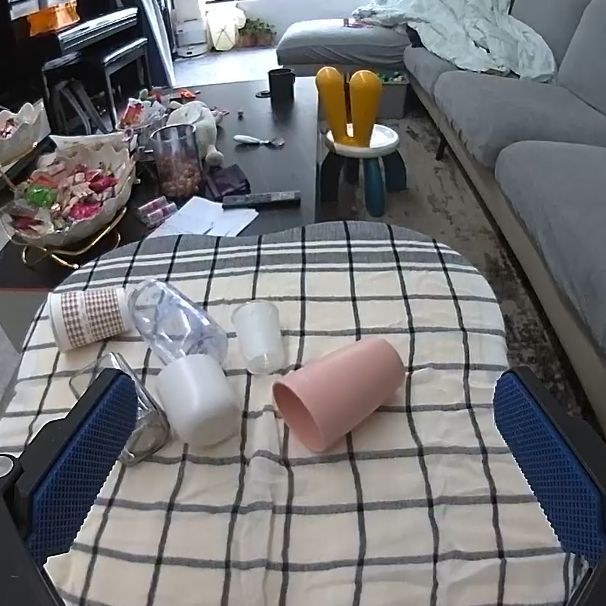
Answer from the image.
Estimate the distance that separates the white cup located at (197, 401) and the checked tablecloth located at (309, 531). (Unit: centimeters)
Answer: 14.5
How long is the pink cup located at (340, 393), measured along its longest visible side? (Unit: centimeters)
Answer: 12.1
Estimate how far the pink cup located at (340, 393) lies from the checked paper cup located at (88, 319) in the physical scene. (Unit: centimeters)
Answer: 28.9
